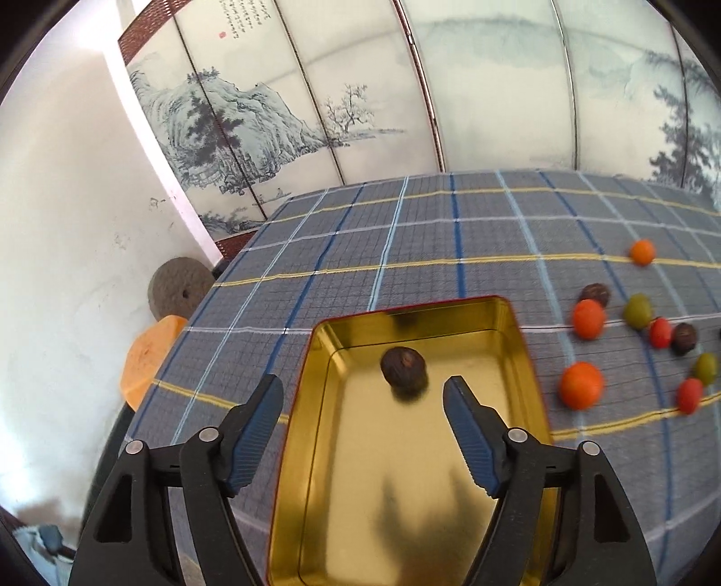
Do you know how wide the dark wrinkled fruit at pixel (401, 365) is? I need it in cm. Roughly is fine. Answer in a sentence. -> My estimate is 4 cm.
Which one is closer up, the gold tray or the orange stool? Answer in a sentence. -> The gold tray is nearer.
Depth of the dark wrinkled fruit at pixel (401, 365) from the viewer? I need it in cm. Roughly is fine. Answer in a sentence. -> I'd estimate 22 cm.
